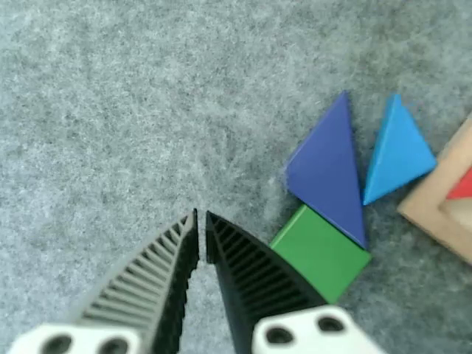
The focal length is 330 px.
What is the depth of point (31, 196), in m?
0.161
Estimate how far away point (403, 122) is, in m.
0.136
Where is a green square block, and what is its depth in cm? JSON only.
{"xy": [321, 251], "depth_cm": 13.8}
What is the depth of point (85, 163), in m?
0.158
